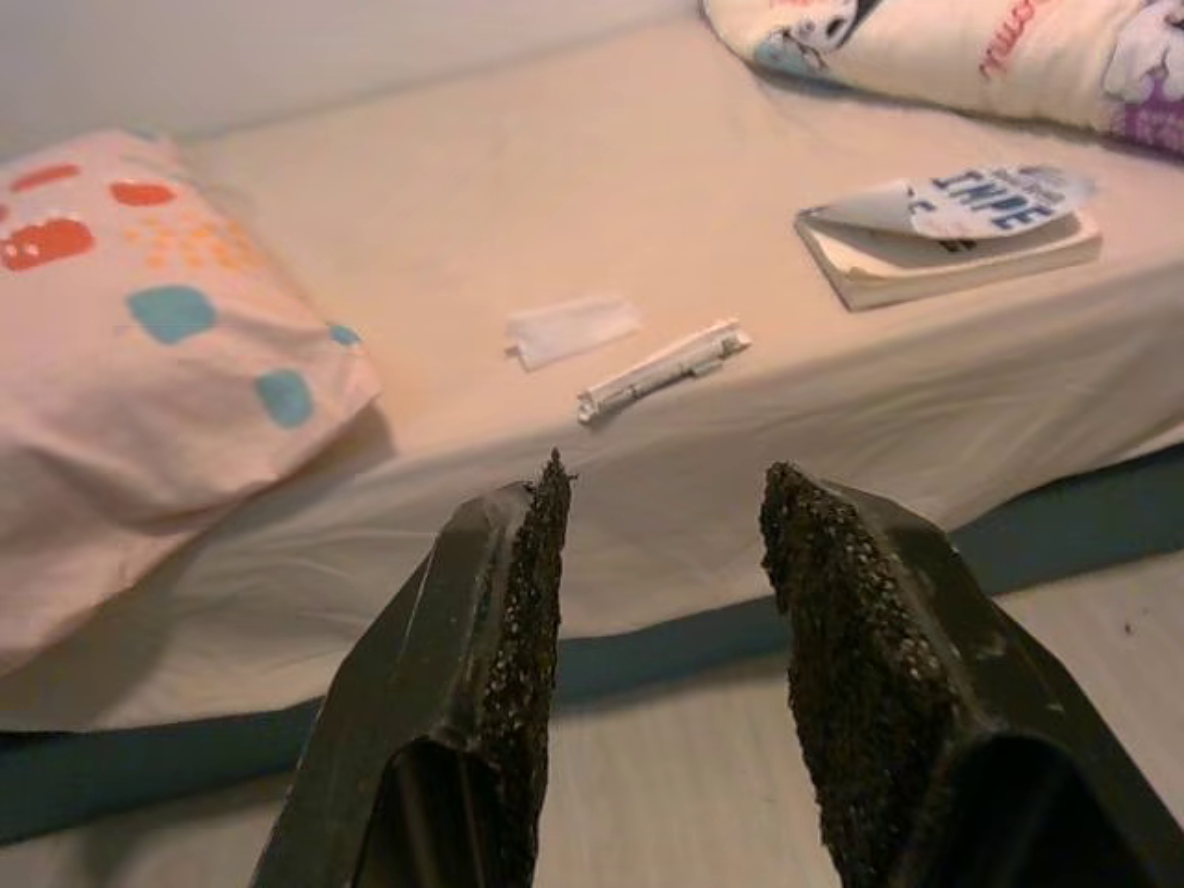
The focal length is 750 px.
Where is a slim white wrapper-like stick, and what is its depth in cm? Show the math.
Pixel: (663, 370)
Opposite edges: (577, 415), (744, 331)
Size in the image = √((744 − 577)² + (415 − 331)²) = 187 px
Actual size ≈ 15.2 cm
Depth = focal length × actual size ÷ size in the image = 750 × 15.2 ÷ 187 = 61.0 cm
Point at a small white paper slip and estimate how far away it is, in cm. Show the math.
Pixel: (574, 328)
Opposite edges: (506, 346), (639, 313)
Size in the image = √((639 − 506)² + (346 − 313)²) = 137 px
Actual size ≈ 12.1 cm
Depth = focal length × actual size ÷ size in the image = 750 × 12.1 ÷ 137 = 66.2 cm
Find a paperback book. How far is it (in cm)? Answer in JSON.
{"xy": [955, 232], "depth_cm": 59.5}
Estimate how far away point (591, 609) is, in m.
0.710
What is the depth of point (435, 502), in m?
0.612
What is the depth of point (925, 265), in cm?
60.5
